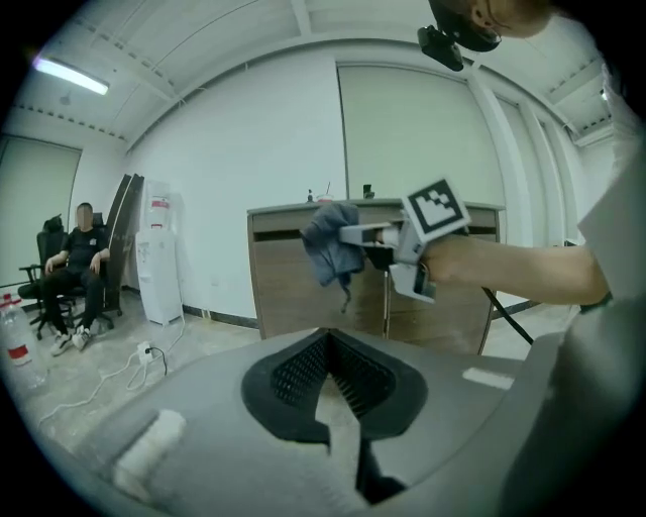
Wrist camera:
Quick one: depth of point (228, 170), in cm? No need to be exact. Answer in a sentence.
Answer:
It's about 97cm away.
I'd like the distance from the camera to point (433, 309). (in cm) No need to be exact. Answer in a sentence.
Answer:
That's 36cm.
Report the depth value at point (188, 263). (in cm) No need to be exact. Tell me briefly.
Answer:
108cm, roughly.
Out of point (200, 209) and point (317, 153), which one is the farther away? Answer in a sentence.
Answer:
That would be point (200, 209).
